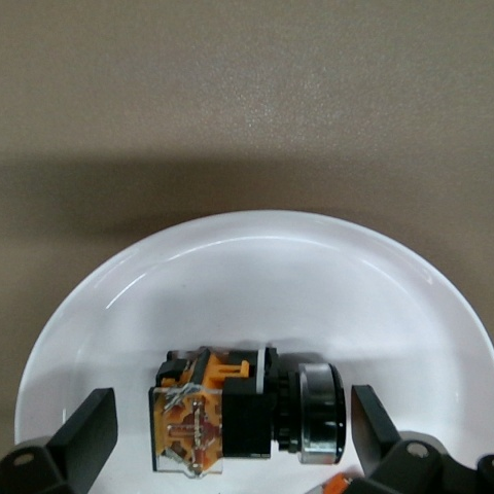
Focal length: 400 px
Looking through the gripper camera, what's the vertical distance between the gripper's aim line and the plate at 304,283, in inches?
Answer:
1.9 up
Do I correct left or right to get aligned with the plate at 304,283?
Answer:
right
